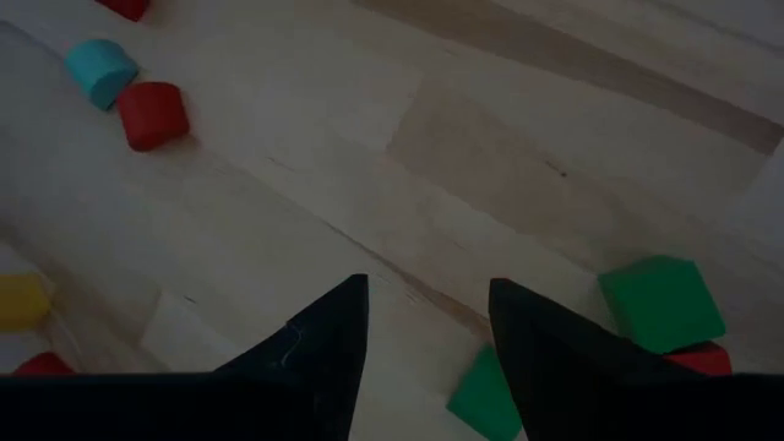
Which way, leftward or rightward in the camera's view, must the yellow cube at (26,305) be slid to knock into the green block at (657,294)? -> rightward
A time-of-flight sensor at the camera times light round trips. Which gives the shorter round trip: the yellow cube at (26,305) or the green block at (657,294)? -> the green block
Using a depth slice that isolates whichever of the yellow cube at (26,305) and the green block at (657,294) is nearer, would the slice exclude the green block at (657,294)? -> no
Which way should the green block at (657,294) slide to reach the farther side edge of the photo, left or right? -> left
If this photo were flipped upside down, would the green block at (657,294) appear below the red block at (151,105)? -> no
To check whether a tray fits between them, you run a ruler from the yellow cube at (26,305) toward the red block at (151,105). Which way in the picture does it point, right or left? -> right
